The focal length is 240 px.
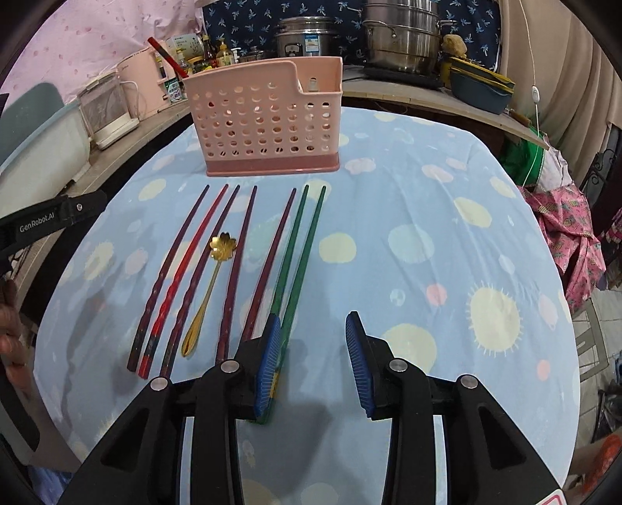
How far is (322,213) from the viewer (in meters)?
0.244

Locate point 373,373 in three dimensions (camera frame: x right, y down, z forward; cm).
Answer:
(2.1, 3.9, 7.6)

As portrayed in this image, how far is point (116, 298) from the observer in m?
0.191

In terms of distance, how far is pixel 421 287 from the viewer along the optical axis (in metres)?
0.187

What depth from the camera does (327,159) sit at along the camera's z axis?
11.23 inches

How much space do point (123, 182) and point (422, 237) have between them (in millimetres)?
534

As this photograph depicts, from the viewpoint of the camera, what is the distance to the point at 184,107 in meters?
0.492

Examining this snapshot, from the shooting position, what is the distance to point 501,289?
0.582 feet

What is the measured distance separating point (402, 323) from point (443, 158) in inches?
11.77

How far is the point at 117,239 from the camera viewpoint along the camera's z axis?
0.246 meters

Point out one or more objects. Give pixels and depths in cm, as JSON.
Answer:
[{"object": "pink perforated utensil holder", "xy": [268, 120], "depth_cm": 23.8}, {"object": "gold flower-shaped spoon", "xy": [210, 287], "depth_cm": 19.8}]

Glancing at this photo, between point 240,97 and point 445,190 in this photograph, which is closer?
point 240,97

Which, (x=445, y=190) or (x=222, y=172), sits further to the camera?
(x=222, y=172)

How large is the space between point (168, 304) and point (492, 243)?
0.335 metres

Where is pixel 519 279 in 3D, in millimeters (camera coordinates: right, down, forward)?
(215, 19, 182)

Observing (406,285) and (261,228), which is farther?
(261,228)

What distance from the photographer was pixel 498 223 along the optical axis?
0.755ft

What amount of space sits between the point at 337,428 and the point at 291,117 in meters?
0.297
